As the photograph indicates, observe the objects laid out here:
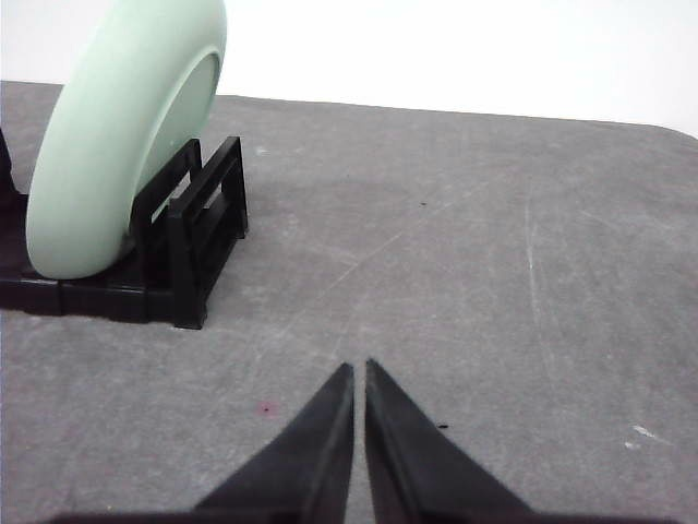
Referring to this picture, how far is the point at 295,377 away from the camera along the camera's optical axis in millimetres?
270

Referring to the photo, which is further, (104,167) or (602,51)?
(602,51)

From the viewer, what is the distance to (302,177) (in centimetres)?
48.5

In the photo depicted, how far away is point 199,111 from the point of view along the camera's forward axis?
0.319 meters

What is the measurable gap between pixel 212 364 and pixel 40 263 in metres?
0.099

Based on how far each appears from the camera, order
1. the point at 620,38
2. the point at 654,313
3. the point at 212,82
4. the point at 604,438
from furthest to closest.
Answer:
the point at 620,38, the point at 654,313, the point at 212,82, the point at 604,438

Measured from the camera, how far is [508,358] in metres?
0.292

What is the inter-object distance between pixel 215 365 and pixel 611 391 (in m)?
0.220

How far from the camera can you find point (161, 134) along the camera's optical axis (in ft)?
0.880

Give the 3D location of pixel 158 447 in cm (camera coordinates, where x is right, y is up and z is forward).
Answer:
(-9.3, -8.6, 23.0)

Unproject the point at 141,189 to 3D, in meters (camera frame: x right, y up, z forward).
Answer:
(-0.115, 0.038, 0.262)

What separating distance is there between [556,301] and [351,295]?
0.462ft

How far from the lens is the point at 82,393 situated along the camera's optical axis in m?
0.253

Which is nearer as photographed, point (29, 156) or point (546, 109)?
point (29, 156)

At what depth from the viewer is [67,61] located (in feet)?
2.205

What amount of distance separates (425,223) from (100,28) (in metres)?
0.281

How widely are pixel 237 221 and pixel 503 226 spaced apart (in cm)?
22.2

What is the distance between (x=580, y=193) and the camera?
48.9 centimetres

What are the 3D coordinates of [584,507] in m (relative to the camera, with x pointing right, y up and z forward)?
(0.099, -0.108, 0.218)

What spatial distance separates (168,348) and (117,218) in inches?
3.17

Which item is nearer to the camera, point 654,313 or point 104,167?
point 104,167

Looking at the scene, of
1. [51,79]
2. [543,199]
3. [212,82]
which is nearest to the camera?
[212,82]

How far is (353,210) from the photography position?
17.10 inches
